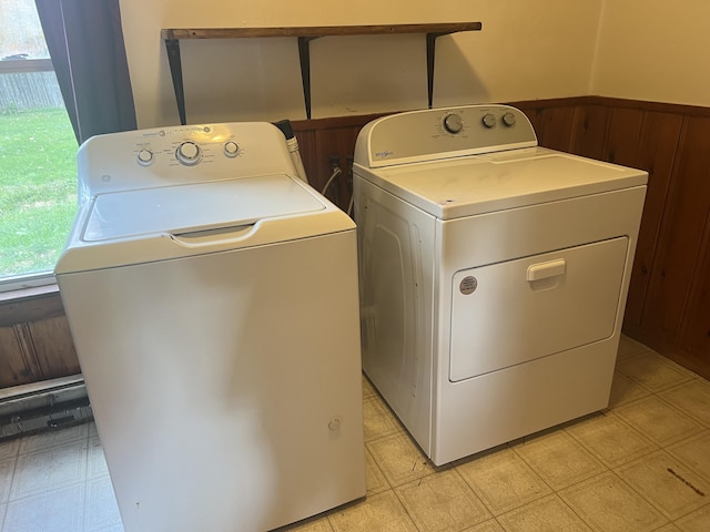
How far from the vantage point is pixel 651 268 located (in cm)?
213

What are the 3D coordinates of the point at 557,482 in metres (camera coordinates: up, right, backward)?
(-0.65, 0.60, -1.57)

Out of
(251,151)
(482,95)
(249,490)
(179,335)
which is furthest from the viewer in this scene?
(482,95)

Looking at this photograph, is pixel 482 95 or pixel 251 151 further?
pixel 482 95

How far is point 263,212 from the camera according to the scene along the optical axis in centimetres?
120

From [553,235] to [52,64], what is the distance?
60.2 inches

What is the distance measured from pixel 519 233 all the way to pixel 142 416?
1.02 m

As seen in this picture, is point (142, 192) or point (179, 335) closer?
point (179, 335)

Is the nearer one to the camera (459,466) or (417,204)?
(417,204)

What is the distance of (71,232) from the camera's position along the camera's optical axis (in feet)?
3.65

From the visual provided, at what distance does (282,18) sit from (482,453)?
61.6 inches

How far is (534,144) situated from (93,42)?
145 cm

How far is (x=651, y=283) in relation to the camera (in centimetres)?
214

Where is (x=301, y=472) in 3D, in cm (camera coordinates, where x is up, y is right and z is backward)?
(-54, -14, -138)

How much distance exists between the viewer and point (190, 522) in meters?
1.32

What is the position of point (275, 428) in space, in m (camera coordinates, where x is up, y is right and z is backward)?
(-0.40, -0.19, -1.29)

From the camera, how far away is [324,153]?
76.9 inches

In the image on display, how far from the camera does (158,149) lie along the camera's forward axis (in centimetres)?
150

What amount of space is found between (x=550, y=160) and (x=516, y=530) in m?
1.12

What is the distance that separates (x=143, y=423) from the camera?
3.85 feet

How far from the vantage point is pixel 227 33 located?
157cm

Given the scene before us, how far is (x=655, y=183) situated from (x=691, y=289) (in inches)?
16.9

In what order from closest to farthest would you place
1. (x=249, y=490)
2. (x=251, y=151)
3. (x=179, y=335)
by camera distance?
(x=179, y=335) < (x=249, y=490) < (x=251, y=151)
